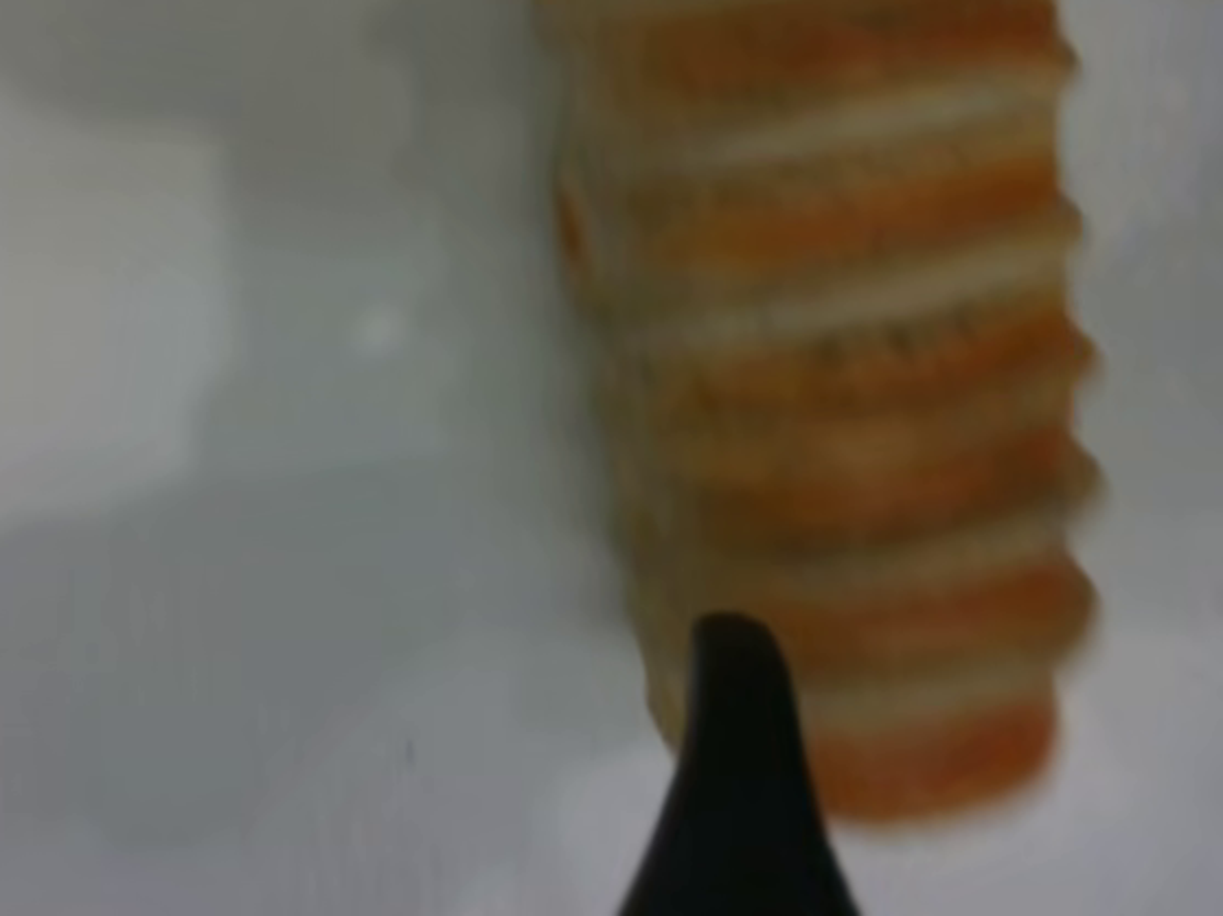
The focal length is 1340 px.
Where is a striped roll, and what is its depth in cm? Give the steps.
Position in the image: (840, 325)
Edges: (592, 351), (1075, 319)
Size in the image = sqrt((1075 - 592)^2 + (351 - 319)^2) = 484 px
Real size ≈ 6.1 cm
Distance = focal length * real size / size in the image = 1340 * 6.1 / 484 = 16.9 cm
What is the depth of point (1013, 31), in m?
0.158
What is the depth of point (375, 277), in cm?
18.4
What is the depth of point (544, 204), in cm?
18.7
